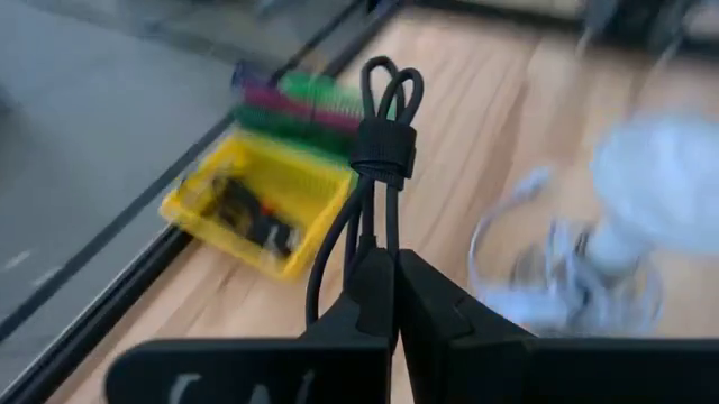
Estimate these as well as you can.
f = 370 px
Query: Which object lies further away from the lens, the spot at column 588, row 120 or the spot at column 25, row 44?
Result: the spot at column 25, row 44
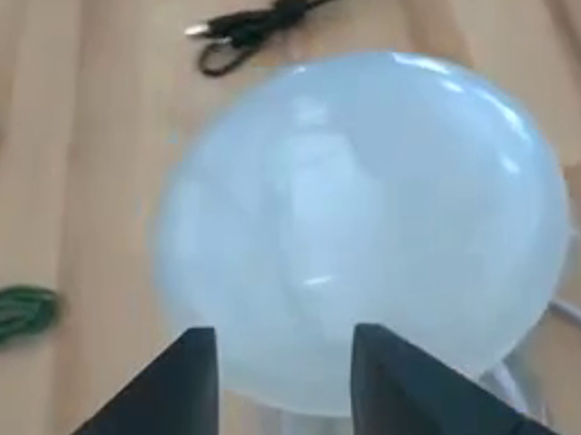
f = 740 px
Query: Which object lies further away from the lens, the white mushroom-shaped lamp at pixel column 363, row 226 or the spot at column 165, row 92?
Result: the spot at column 165, row 92
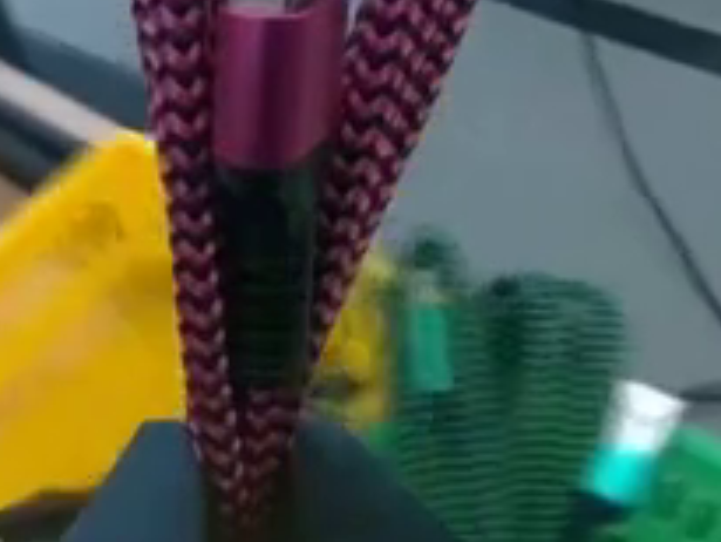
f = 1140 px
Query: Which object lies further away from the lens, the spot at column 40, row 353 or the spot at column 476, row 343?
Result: the spot at column 40, row 353
